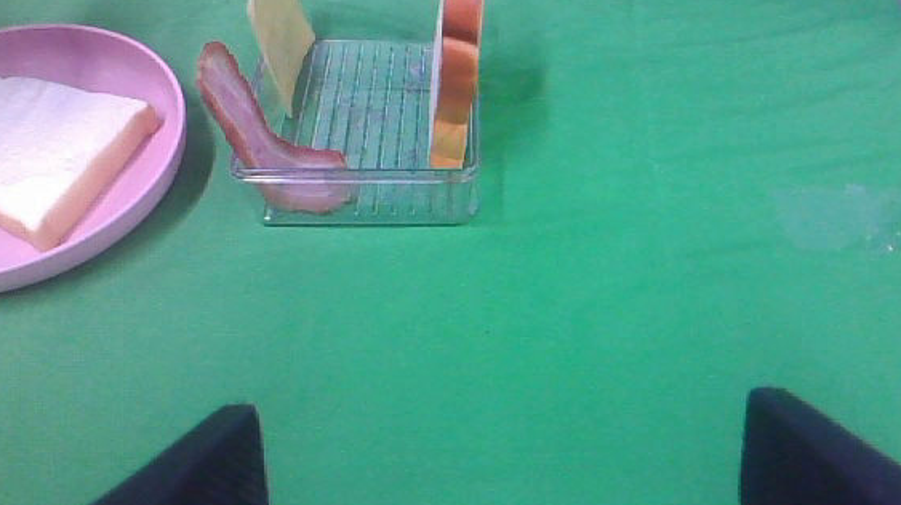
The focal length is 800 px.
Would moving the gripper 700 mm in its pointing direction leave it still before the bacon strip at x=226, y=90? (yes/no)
no
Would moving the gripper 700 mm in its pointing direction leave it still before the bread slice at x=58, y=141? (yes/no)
no
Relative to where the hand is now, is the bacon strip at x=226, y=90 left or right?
left
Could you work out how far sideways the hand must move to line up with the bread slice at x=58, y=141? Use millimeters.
242 mm left
